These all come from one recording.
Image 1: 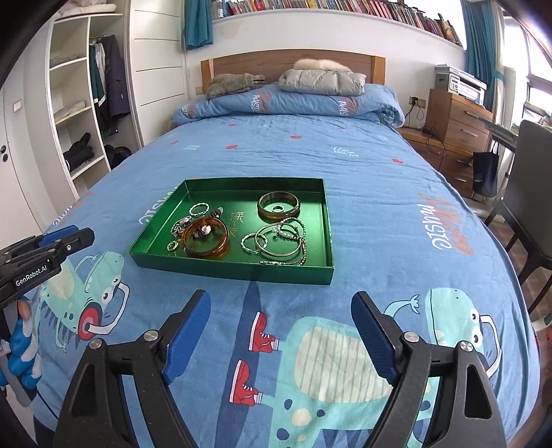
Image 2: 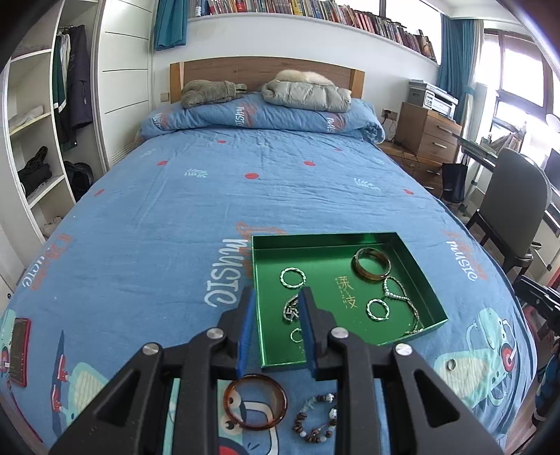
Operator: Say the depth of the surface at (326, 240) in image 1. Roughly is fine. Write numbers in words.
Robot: Thirty-one centimetres
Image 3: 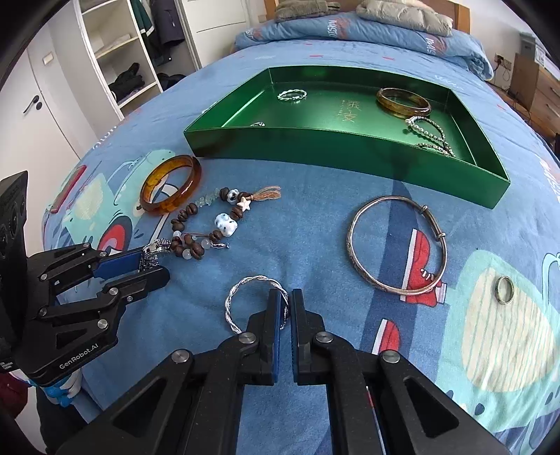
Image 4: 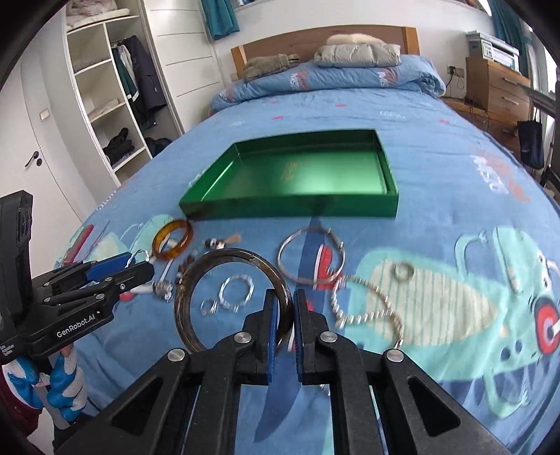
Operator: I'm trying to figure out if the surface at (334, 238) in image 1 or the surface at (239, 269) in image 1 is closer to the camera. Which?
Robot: The surface at (239, 269) in image 1
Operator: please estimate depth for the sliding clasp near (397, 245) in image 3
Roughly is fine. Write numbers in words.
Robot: Twelve centimetres
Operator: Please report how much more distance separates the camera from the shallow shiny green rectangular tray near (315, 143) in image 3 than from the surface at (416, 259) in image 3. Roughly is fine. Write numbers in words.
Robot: Three centimetres
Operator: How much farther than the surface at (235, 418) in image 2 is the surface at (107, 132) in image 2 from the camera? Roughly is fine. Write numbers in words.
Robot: Seventy-five centimetres
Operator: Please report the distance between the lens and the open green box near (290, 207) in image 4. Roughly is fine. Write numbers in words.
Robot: Twenty-six centimetres
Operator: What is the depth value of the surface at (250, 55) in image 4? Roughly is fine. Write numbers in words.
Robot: One hundred thirty-seven centimetres
